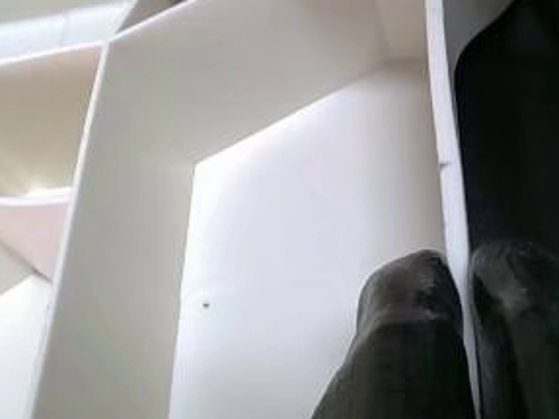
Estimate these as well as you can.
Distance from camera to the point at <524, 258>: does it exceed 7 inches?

No.

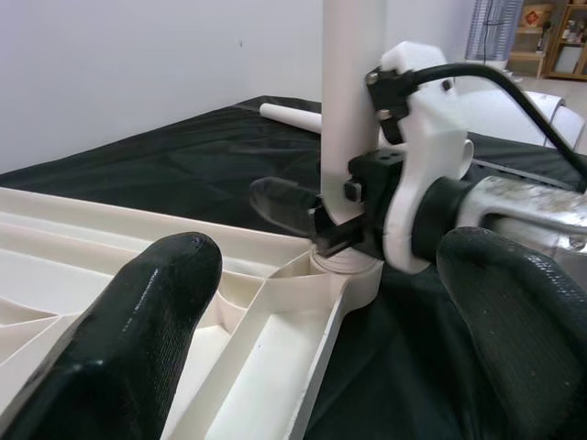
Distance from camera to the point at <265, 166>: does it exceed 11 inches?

Yes.

